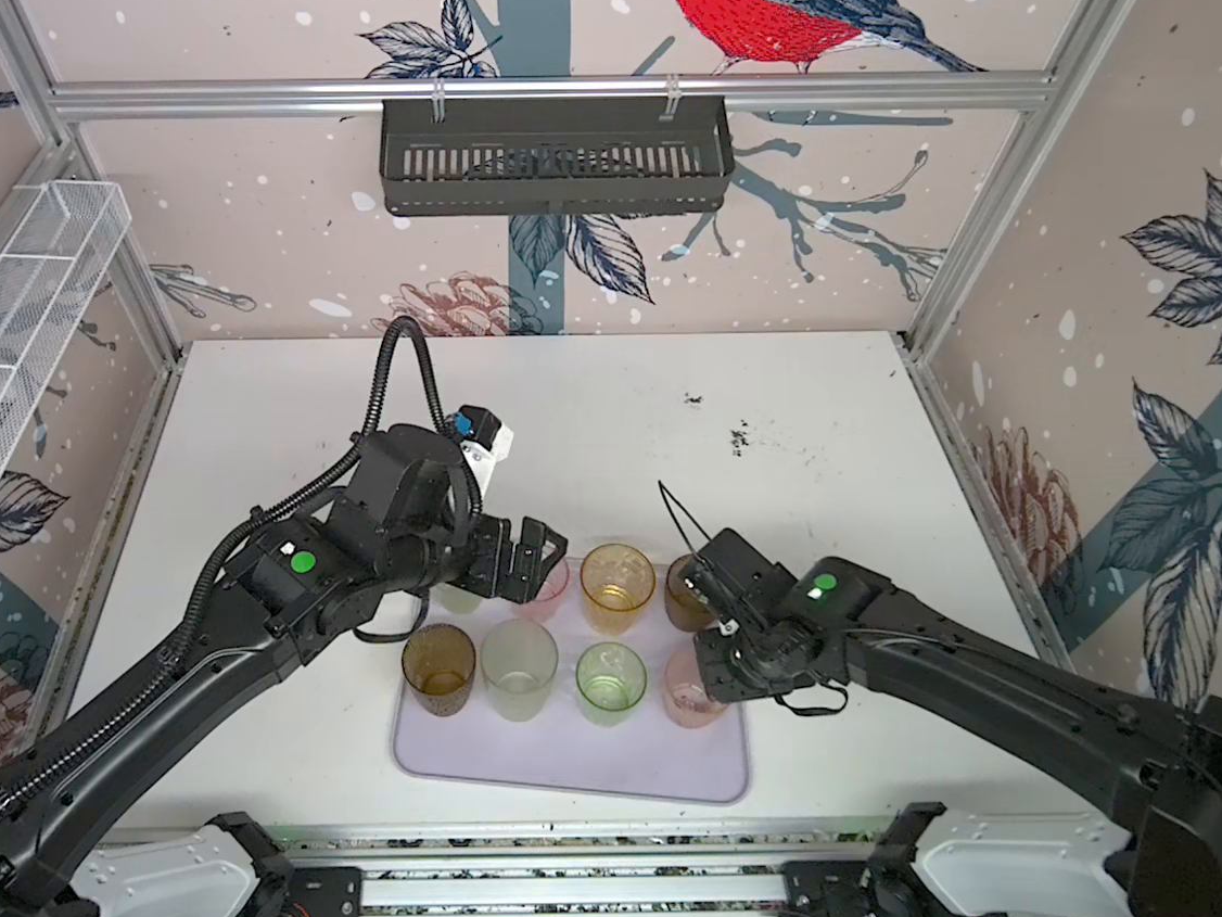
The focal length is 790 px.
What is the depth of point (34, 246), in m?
0.893
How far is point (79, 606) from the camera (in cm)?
100.2
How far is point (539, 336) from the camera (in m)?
1.250
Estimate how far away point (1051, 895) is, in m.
0.530
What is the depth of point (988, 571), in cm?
98.9
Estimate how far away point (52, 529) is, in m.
0.983
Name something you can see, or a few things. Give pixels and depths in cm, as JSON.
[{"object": "small bright green glass", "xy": [611, 677], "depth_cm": 87.4}, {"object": "yellow faceted glass", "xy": [613, 584], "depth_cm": 94.1}, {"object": "tall pale green glass", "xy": [518, 656], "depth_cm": 81.6}, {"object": "pink faceted glass", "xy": [561, 580], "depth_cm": 88.1}, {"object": "pale pink textured glass", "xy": [689, 702], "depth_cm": 86.5}, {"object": "pale green short glass", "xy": [455, 599], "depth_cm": 93.9}]
